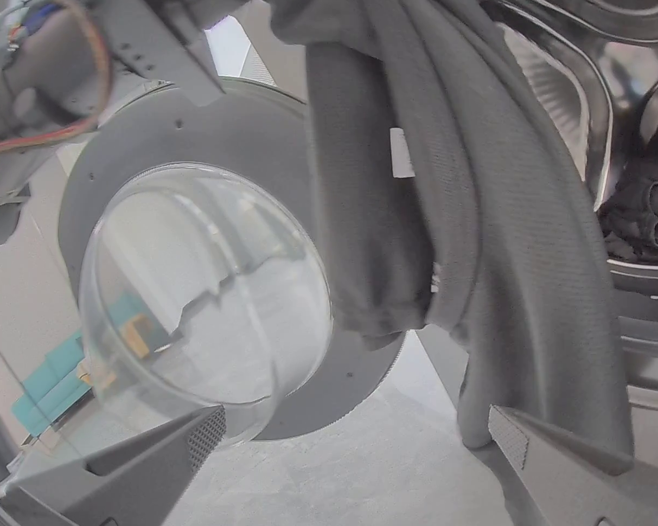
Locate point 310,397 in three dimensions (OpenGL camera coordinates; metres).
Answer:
(-0.024, -0.161, -0.318)

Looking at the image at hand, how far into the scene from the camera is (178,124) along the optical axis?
23.1cm

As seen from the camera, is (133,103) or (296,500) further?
(296,500)

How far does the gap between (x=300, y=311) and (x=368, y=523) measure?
436mm

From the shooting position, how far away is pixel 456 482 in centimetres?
36.6

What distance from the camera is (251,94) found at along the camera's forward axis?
220 mm

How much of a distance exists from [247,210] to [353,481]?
21.63 inches

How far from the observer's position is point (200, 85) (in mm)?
113

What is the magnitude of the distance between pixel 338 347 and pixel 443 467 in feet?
1.145

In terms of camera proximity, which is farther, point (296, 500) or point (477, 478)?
point (296, 500)

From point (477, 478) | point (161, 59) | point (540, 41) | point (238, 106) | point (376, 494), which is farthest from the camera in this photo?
point (376, 494)

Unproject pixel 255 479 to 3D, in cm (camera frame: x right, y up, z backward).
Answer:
(-19.7, -54.9, -59.9)

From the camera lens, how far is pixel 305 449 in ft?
2.033

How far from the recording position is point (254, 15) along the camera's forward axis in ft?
0.801

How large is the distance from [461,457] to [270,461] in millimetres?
482

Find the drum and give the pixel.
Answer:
(653, 14)

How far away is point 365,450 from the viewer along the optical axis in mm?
527

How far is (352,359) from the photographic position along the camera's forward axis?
11.59 inches
